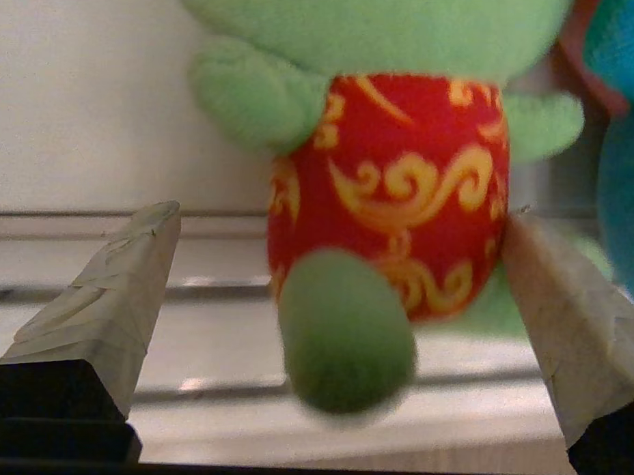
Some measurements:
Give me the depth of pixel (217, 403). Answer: Approximately 18.6 centimeters.
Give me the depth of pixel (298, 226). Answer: Approximately 11.8 centimeters.
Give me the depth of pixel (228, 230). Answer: Approximately 18.7 centimeters.
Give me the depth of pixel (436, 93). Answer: Approximately 11.5 centimeters.
